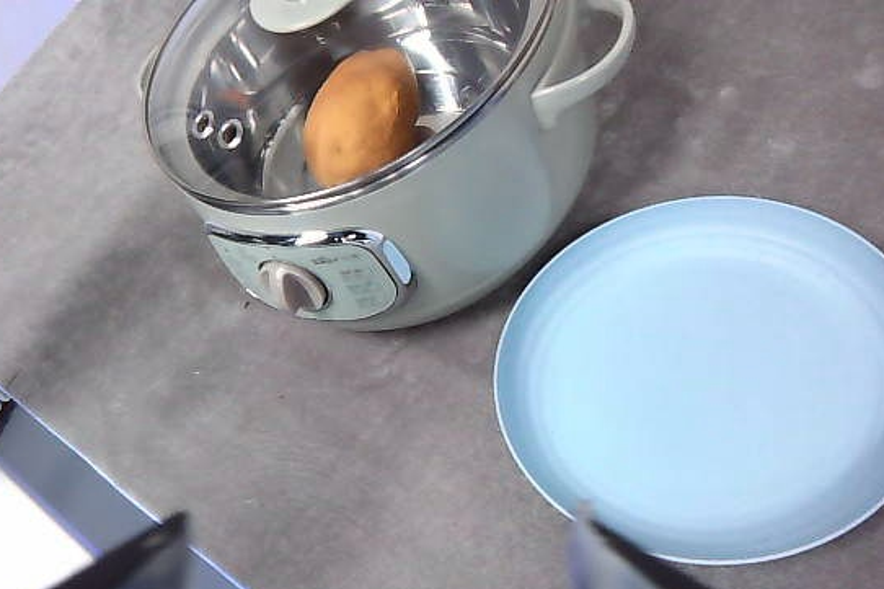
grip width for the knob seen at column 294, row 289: 3.9 centimeters
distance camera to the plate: 38.4 centimeters
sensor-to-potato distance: 41.5 centimeters
